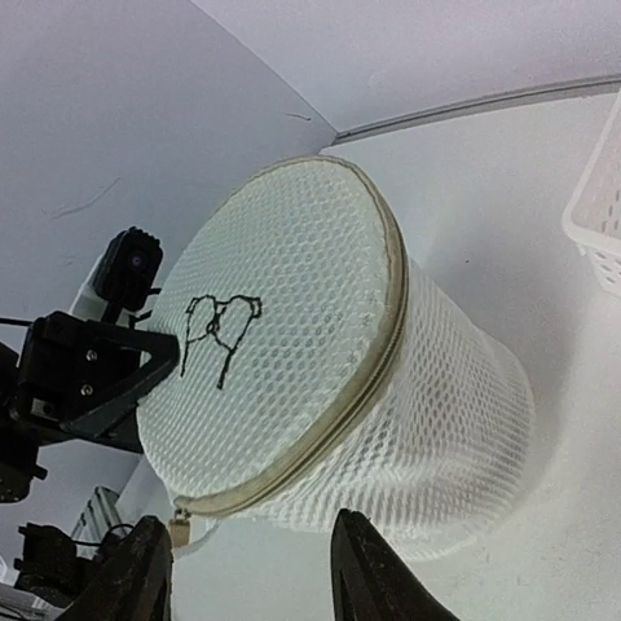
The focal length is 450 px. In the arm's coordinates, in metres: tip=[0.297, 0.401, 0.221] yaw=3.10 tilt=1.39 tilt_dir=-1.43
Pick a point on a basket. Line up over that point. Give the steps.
Basket: at (619, 210)
Where the gripper would land: (528, 590)
Error right in the image ~ 0.182 m
Error up in the image ~ 0.190 m
Image right, in the arm's axes = (cos(yaw), sin(yaw)) = (cos(3.10), sin(3.10)) = (-0.999, 0.042)
Image up, in the arm's axes = (-sin(yaw), cos(yaw)) = (-0.042, -0.999)
Move = error right * image right + error up * image up = 0.182 * (-0.999, 0.042) + 0.190 * (-0.042, -0.999) = (-0.190, -0.182) m
Goal = tip + move = (0.297, 0.401) + (-0.190, -0.182) = (0.107, 0.219) m
Length of the move = sqrt((-0.190)**2 + (-0.182)**2) = 0.263 m
Already lined up (within 0.02 m)? 0.263 >= 0.02, so no
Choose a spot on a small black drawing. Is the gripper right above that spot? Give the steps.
Small black drawing: at (205, 311)
Where the gripper would land: (528, 590)
Error right in the image ~ -0.043 m
Error up in the image ~ 0.125 m
Image right, in the arm's axes = (cos(yaw), sin(yaw)) = (cos(3.10), sin(3.10)) = (-0.999, 0.042)
Image up, in the arm's axes = (-sin(yaw), cos(yaw)) = (-0.042, -0.999)
Move = error right * image right + error up * image up = -0.043 * (-0.999, 0.042) + 0.125 * (-0.042, -0.999) = (0.038, -0.127) m
Goal = tip + move = (0.297, 0.401) + (0.038, -0.127) = (0.335, 0.274) m
Length of the move = sqrt(0.038**2 + (-0.127)**2) = 0.133 m
Lined up (within 0.02 m)? 0.133 >= 0.02, so no
